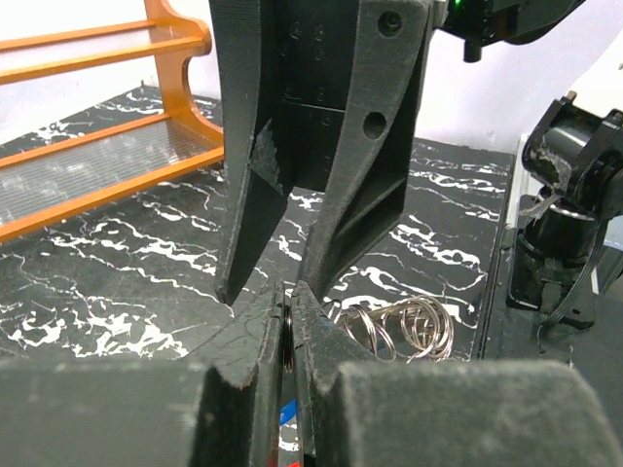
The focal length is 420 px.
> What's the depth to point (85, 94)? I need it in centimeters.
74.2 centimeters
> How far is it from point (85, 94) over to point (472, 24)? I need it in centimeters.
72.4 centimeters
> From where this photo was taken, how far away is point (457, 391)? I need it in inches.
1.3 inches
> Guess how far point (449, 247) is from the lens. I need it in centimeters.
44.8 centimeters
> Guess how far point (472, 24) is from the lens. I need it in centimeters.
23.4 centimeters
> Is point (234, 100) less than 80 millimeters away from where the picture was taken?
No
